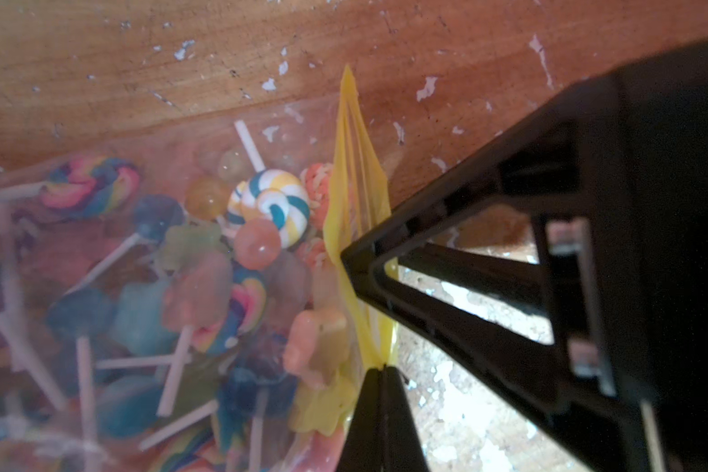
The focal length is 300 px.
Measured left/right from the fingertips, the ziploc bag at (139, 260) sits 8.2 centimetres to the left.
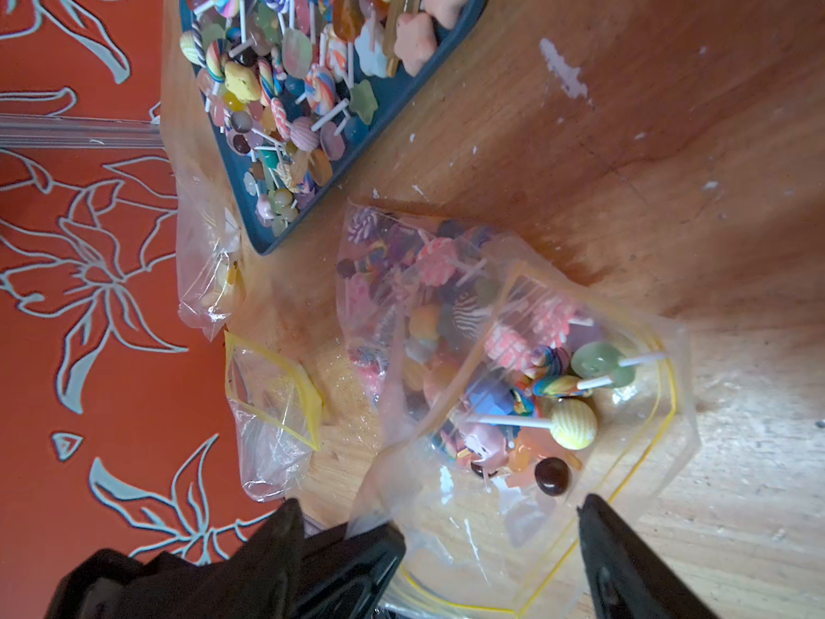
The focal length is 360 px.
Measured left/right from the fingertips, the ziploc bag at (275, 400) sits 18.6 centimetres to the left.
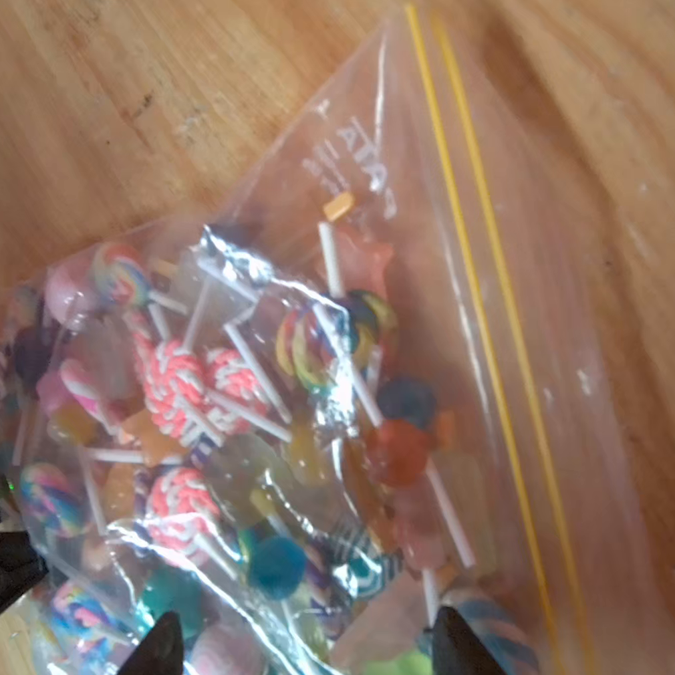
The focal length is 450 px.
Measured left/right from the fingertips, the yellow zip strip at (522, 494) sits 5.0 centimetres to the right.
